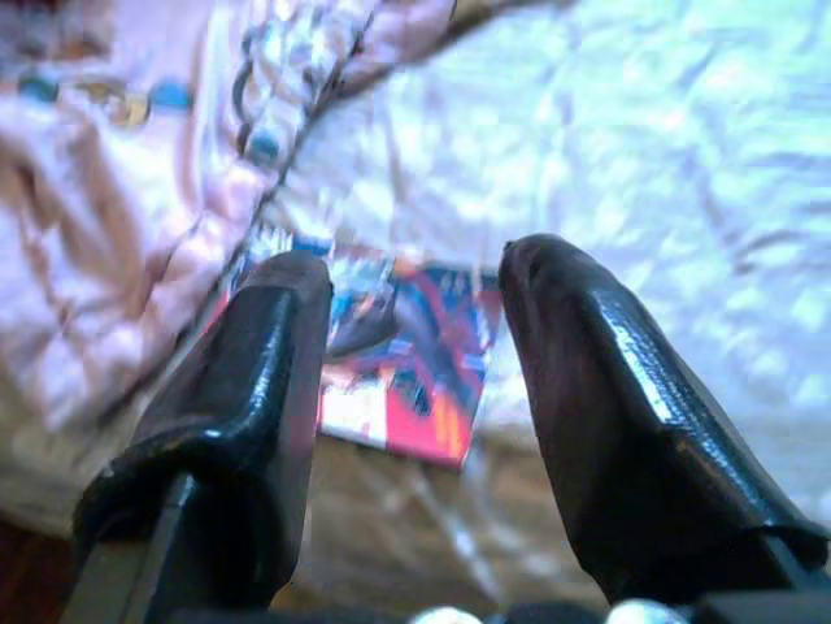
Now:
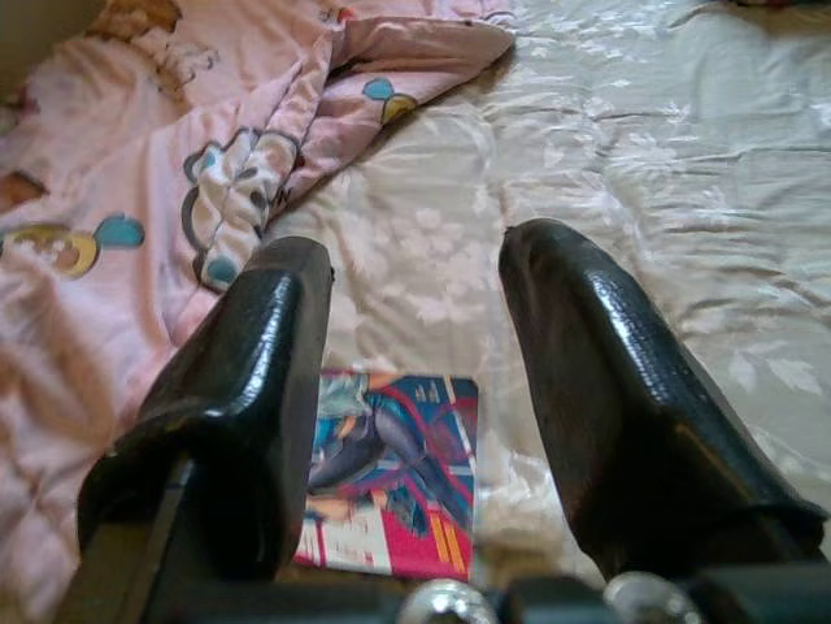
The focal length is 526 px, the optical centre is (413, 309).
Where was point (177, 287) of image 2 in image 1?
[219, 154]
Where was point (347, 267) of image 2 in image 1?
[392, 157]
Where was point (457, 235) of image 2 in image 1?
[512, 139]
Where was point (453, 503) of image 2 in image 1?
[460, 392]
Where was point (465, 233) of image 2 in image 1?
[521, 138]
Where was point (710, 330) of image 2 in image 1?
[780, 265]
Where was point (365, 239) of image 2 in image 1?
[415, 134]
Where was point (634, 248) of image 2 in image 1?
[710, 170]
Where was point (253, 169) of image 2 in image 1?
[310, 45]
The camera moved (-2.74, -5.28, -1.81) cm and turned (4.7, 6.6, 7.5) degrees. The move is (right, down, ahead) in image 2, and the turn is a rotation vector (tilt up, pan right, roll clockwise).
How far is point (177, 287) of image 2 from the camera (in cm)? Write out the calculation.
Match in image 1: (219, 154)
Lens distortion: small
Corrected for the turn = (219, 154) rotated by (-4.7, -6.6, -7.5) degrees = (135, 224)
Parallax in y = 224 - 287 = -63 px
Pixels from centre = 224 - 309 = -85 px
Depth = (focal length · move down - pixels from centre · move ahead) / parallax = (526 · (-5.28) - (-85) · (-1.81)) / (-63) = (-2777.28 - 153.85) / (-63) = -2931.13 / (-63) = 46.5 cm
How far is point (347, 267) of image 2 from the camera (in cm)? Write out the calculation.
Match in image 1: (392, 157)
Lens distortion: small
Corrected for the turn = (392, 157) rotated by (-4.7, -6.6, -7.5) degrees = (315, 209)
Parallax in y = 209 - 267 = -58 px
Pixels from centre = 209 - 309 = -100 px
Depth = (focal length · move down - pixels from centre · move ahead) / parallax = (526 · (-5.28) - (-100) · (-1.81)) / (-58) = (-2777.28 - 181) / (-58) = -2958.28 / (-58) = 51.0 cm
